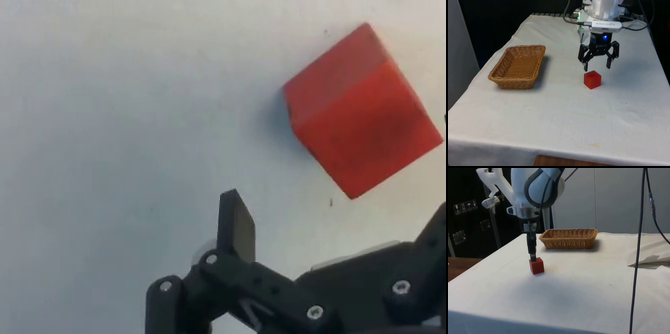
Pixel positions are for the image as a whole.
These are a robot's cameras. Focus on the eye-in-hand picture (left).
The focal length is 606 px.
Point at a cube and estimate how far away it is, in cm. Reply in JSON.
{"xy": [362, 111], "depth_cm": 25.5}
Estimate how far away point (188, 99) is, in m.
0.305
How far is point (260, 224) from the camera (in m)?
0.354
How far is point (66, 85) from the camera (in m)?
0.298
